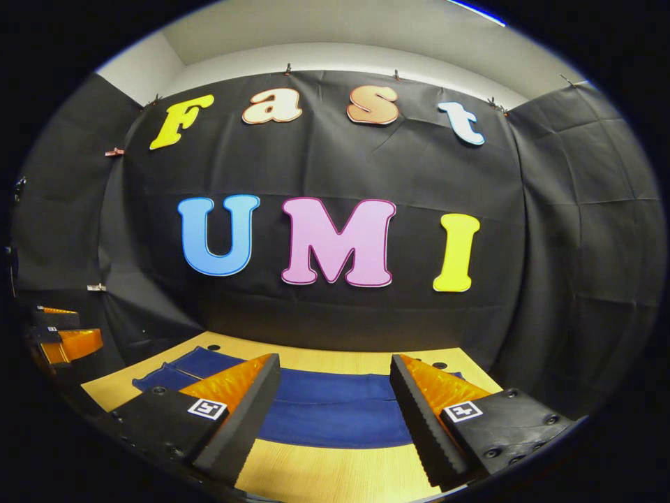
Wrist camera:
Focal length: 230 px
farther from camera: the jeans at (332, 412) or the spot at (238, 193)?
I think the spot at (238, 193).
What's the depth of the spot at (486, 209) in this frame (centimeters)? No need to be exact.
The spot at (486, 209) sits about 77 cm away.
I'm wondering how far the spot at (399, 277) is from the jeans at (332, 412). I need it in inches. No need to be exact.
Approximately 21 in.
